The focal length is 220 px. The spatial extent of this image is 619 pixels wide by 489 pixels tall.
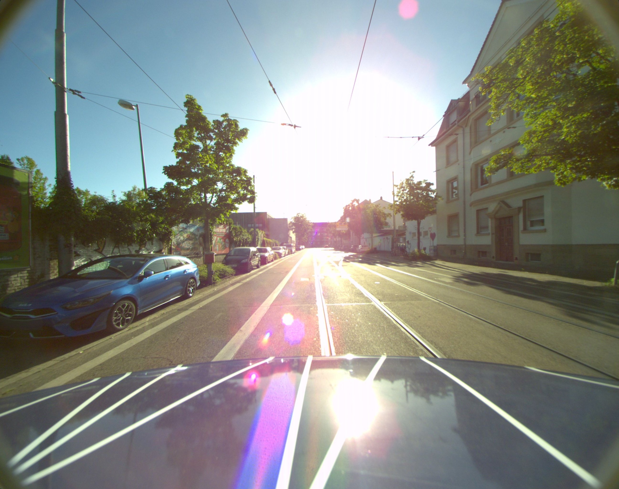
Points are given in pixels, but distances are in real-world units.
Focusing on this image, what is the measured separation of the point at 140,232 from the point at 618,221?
19.7 m

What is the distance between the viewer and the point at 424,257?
19250 mm

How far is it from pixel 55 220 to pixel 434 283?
12895 mm

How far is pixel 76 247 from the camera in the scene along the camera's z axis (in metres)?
7.11

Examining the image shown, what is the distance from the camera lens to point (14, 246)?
5.68 meters

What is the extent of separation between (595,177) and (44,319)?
13384mm

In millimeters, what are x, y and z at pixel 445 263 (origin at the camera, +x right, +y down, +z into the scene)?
(10648, 1329, 17128)

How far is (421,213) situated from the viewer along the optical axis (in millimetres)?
18196

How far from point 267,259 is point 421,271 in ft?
39.4

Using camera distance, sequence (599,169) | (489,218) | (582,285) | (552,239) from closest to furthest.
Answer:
(599,169)
(582,285)
(552,239)
(489,218)

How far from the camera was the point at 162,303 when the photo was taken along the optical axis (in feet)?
18.6

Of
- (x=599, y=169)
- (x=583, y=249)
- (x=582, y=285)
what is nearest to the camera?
(x=599, y=169)

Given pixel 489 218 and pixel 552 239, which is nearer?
pixel 552 239

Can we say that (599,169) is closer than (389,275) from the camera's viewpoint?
Yes

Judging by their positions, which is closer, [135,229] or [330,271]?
[135,229]

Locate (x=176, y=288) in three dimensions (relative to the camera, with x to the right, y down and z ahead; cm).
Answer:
(-383, 119, 618)

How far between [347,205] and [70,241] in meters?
39.4

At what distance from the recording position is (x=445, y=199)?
19924mm

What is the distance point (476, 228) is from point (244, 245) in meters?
21.1

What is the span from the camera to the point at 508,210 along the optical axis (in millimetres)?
12951

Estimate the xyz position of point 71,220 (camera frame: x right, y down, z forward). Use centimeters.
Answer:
(-707, -78, 641)

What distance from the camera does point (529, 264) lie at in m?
12.0

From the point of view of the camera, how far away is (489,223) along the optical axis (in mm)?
14649
